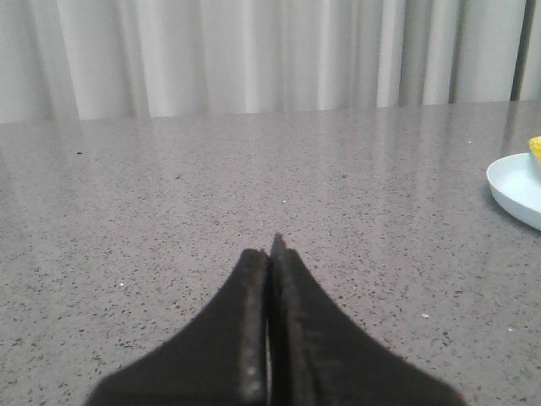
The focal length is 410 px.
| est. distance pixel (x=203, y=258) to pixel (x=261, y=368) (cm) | 24.2 |
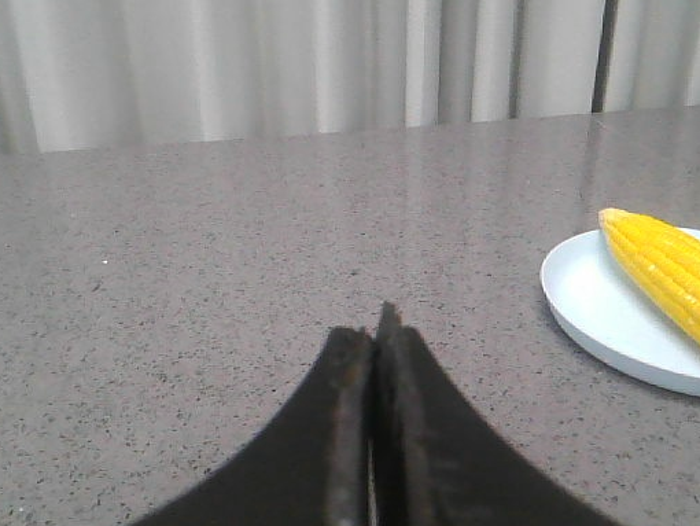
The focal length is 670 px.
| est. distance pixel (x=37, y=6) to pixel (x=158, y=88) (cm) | 13.8 |
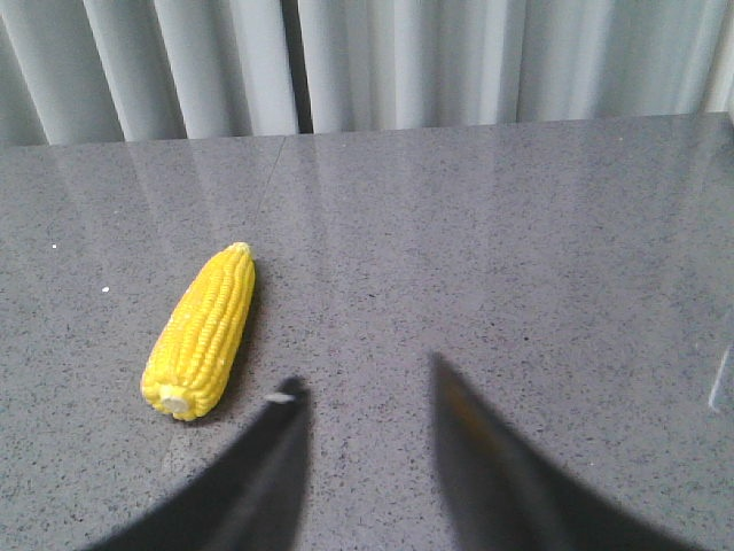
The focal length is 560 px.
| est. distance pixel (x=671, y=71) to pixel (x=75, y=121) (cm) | 78.5 |
